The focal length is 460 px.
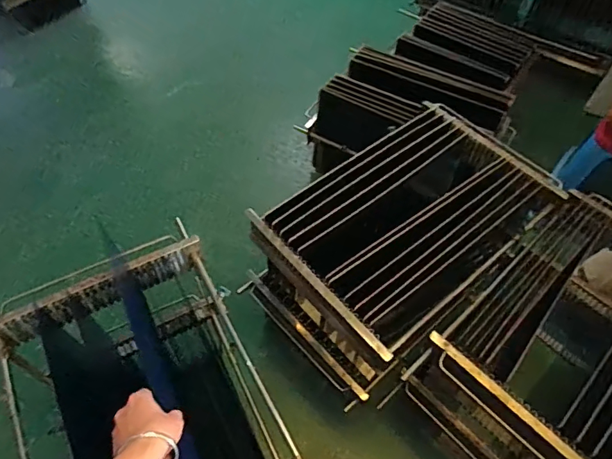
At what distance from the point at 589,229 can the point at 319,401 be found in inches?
32.78

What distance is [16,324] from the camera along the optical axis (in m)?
0.86

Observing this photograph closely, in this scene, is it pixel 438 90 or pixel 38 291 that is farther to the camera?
pixel 438 90

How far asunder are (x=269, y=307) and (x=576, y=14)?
1.87 m

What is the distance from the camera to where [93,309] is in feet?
3.01

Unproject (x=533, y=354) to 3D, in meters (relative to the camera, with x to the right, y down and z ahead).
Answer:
(0.688, 0.379, 1.405)

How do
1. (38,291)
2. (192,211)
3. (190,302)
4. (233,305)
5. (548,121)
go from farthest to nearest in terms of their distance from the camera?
(548,121)
(192,211)
(233,305)
(190,302)
(38,291)

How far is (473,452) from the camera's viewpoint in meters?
1.02

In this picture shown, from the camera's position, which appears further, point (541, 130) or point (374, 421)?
point (541, 130)

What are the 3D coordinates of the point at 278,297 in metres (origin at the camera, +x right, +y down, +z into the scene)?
(-0.069, 0.168, 1.146)

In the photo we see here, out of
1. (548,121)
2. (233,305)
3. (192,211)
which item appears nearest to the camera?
(233,305)

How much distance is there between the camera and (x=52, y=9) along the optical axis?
2.38m

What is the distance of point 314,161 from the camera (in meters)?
1.77

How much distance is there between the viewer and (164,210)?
1.68m

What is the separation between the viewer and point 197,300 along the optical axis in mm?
1135

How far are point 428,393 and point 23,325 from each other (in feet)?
2.79

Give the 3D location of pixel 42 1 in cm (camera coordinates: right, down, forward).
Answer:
(-130.4, -112.7, 229.7)

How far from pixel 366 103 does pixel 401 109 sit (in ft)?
0.45

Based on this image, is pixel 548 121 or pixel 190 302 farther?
pixel 548 121

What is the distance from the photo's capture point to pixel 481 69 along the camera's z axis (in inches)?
70.56

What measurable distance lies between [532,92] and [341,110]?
1.19 meters

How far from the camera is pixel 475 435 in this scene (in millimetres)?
1004

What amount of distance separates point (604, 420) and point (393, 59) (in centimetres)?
132.6
